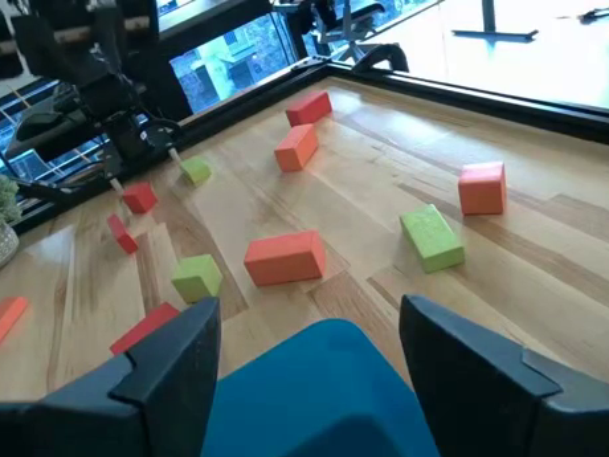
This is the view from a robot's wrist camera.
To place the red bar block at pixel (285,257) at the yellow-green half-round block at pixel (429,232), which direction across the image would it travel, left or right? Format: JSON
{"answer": "right"}
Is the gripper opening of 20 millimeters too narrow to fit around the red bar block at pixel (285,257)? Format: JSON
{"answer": true}
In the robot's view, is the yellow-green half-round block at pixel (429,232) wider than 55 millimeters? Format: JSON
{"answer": false}
